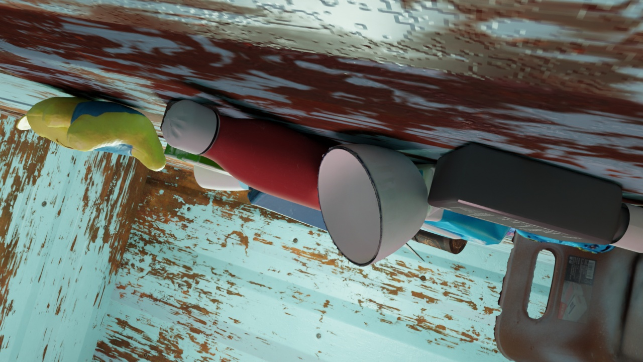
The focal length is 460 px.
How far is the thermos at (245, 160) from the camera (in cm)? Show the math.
Edge pixels: (161, 122), (318, 175)
True size across the line of sight ~ 17.0 cm
Size in the image = sqrt((318 - 161)**2 + (175 - 122)**2) = 166 px
Depth = focal length * true size / size in the image = 460 * 17.0 / 166 = 47.1 cm
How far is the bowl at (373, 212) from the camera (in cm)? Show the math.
Edge pixels: (365, 144), (365, 266)
True size across the line of sight ~ 11.6 cm
Size in the image = 266 - 144 = 122 px
Depth = focal length * true size / size in the image = 460 * 11.6 / 122 = 43.7 cm
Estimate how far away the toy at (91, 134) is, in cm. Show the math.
Edge pixels: (18, 121), (166, 159)
True size across the line of sight ~ 22.6 cm
Size in the image = sqrt((166 - 18)**2 + (159 - 121)**2) = 153 px
Depth = focal length * true size / size in the image = 460 * 22.6 / 153 = 67.9 cm
